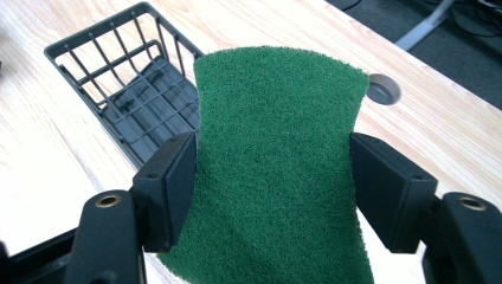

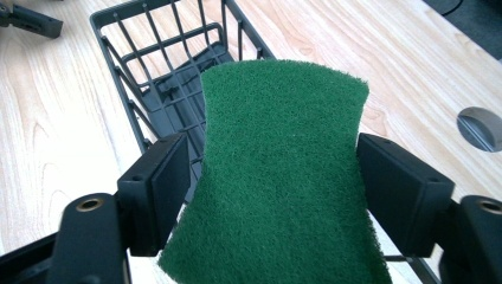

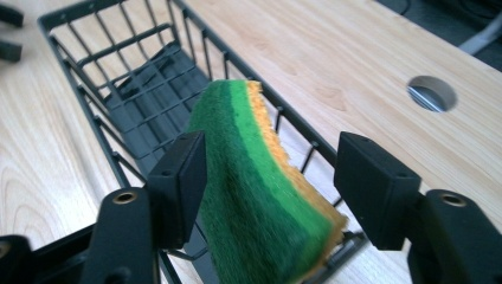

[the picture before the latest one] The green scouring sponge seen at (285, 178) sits 80 millimetres from the camera.
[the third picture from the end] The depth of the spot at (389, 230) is 74 millimetres.
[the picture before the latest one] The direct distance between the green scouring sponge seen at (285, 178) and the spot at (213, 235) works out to 27 millimetres.
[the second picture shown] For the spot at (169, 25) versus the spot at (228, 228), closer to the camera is the spot at (228, 228).
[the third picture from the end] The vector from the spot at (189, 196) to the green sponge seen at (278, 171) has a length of 30 millimetres.
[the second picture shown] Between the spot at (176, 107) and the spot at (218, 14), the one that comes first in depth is the spot at (176, 107).
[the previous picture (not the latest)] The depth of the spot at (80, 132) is 246 millimetres.
